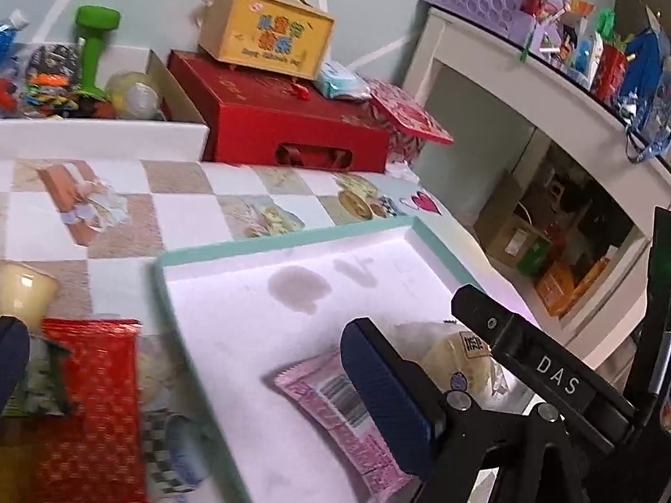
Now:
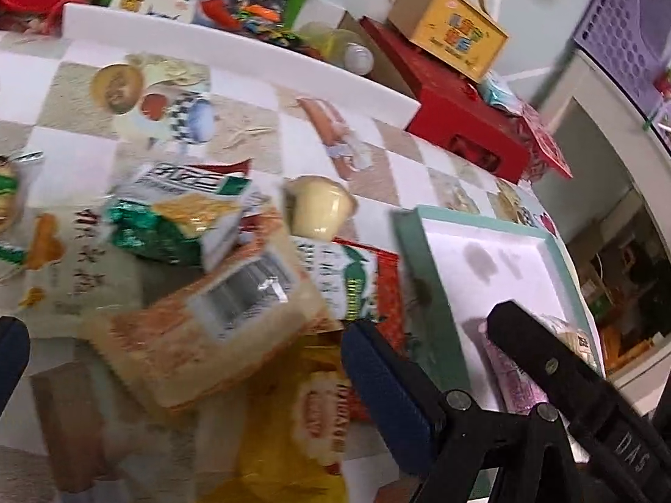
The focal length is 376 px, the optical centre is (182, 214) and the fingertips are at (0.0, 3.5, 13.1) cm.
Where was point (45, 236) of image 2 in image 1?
out of view
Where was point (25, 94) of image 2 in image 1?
out of view
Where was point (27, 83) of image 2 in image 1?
out of view
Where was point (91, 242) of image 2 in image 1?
out of view
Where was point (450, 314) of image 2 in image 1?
[198, 378]
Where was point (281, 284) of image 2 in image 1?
out of view
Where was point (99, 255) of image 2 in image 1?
out of view
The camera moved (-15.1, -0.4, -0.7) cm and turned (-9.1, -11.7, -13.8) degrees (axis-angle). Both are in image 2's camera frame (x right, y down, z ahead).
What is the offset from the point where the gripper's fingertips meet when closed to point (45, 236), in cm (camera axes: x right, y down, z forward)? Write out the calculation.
Match in image 1: out of view, so can't triangulate
Depth ~ 17.8 cm
Right of the camera ~ -6.8 cm
Down from the camera ~ 1.1 cm
Offset = (right, down, depth) - fingertips = (-6.8, 1.1, 17.8) - (0.0, 3.5, 13.1) = (-6.8, -2.4, 4.7) cm
If I closed now, would that point be between the fingertips? no
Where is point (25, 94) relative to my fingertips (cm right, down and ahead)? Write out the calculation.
Match in image 1: out of view, so can't triangulate
Depth ~ 25.5 cm
Right of the camera ~ -11.8 cm
Down from the camera ~ -9.1 cm
Offset = (right, down, depth) - fingertips = (-11.8, -9.1, 25.5) - (0.0, 3.5, 13.1) = (-11.8, -12.6, 12.4) cm
If I closed now, would that point be between the fingertips? no
